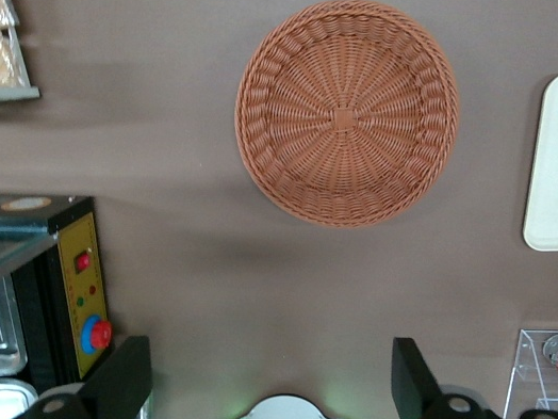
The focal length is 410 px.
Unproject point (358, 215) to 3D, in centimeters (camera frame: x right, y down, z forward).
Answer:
(11.4, 0.9, 58.5)

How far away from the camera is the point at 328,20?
0.513 m

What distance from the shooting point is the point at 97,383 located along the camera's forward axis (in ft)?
0.390

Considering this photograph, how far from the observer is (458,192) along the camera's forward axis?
0.609 metres

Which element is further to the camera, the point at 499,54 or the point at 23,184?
the point at 23,184

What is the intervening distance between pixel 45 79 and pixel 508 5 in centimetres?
64.9

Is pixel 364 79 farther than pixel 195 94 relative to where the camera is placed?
No

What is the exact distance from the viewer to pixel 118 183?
0.645m

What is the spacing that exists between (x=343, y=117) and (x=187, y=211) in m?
0.276

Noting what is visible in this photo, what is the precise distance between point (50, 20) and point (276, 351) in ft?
1.978

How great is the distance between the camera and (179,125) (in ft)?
2.009

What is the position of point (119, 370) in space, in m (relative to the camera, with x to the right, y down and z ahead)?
(-0.048, 0.049, 0.127)

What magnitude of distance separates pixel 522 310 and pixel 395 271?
0.746 feet

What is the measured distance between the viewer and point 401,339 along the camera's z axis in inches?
5.50

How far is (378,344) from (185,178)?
0.421 m

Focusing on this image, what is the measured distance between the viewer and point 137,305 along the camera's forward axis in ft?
2.312

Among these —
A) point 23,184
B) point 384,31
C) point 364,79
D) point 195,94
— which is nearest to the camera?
point 384,31

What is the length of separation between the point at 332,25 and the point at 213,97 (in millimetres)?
193

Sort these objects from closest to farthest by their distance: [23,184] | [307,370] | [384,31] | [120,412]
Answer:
[120,412] → [384,31] → [23,184] → [307,370]

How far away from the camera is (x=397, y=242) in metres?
0.640

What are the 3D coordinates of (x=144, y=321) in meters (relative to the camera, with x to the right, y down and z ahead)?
(-0.227, 0.190, 0.713)

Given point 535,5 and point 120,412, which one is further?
point 535,5

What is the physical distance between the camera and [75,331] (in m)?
0.597
